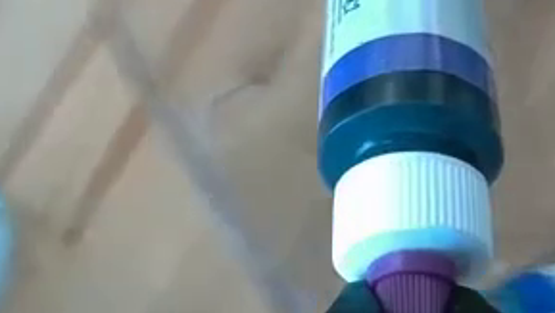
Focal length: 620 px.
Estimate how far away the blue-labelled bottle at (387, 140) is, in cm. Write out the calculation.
True span ≈ 3.2 cm
Edge pixels: (319, 140), (500, 140)
Span in pixels = 500 - 319 = 181 px
Depth = focal length · true span / span in pixels = 620 · 3.2 / 181 = 11.0 cm
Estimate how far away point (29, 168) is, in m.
0.29
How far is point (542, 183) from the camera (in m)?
0.32
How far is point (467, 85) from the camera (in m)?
0.11
